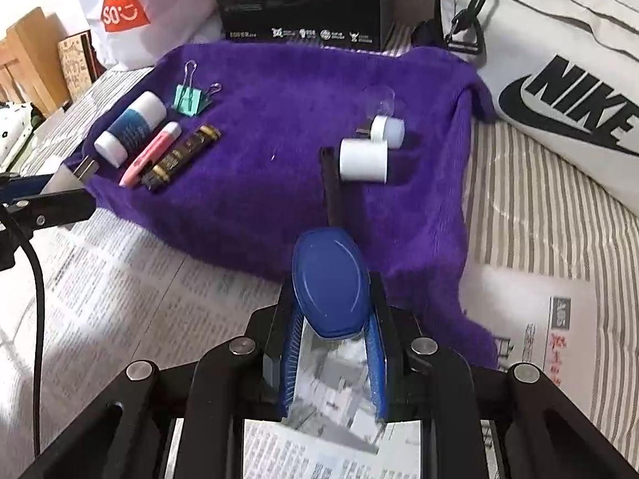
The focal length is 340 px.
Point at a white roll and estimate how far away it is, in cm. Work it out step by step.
Location: (360, 157)
Edge pixels: (339, 160), (387, 161)
Size in the image = √((387 - 339)² + (161 - 160)²) = 48 px
Real size ≈ 3.1 cm
Depth = focal length × real size / size in the image = 340 × 3.1 / 48 = 22.0 cm
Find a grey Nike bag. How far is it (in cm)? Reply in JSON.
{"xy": [607, 56], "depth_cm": 15.9}
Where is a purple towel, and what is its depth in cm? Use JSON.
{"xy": [239, 209], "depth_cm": 23.2}
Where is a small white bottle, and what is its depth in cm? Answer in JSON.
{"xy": [135, 125], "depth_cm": 27.2}
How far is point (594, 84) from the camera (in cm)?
17.1
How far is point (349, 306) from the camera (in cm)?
9.5
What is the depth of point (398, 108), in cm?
27.8
